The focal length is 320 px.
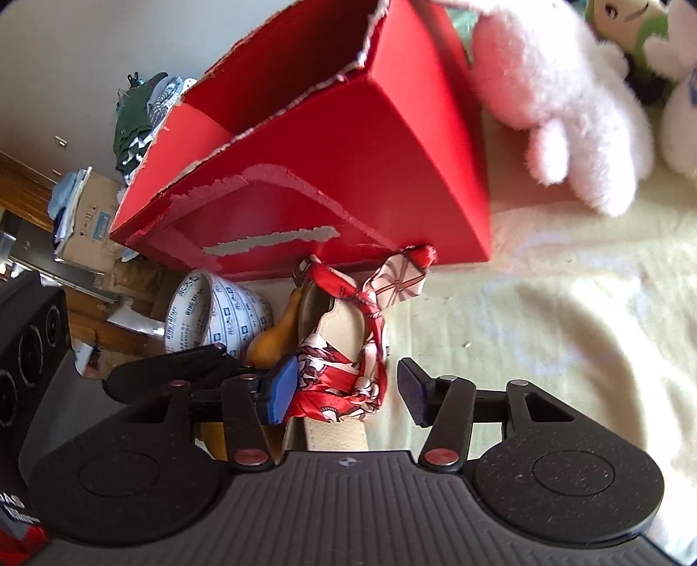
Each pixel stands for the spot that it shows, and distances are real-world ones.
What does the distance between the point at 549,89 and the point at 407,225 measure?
0.094 metres

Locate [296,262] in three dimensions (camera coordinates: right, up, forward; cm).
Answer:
(-3.6, 1.3, 21.9)

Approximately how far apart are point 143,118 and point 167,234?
58.6 centimetres

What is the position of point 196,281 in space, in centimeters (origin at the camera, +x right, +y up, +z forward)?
(-12.8, 0.0, 25.2)

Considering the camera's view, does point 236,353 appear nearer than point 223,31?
Yes

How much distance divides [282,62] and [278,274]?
0.199 metres

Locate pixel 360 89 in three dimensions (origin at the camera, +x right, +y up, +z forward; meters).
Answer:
(0.003, 0.054, 0.080)

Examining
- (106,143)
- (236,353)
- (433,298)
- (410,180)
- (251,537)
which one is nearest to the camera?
(251,537)

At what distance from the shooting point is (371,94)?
81 millimetres

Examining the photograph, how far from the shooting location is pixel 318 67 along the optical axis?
25.1cm

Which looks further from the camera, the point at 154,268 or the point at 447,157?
the point at 154,268

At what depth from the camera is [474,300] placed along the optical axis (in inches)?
6.50

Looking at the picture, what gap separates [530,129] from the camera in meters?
0.126

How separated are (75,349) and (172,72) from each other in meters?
2.002

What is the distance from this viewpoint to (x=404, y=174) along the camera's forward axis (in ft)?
0.373

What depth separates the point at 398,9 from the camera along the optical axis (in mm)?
93

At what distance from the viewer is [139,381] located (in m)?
0.142

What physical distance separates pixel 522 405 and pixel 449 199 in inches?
3.30

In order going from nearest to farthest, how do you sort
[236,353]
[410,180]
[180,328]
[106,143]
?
[410,180] → [236,353] → [180,328] → [106,143]

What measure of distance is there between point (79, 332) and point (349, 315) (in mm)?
2592

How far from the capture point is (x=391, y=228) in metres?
0.154

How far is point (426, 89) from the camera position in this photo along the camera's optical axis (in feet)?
0.349

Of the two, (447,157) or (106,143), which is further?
(106,143)
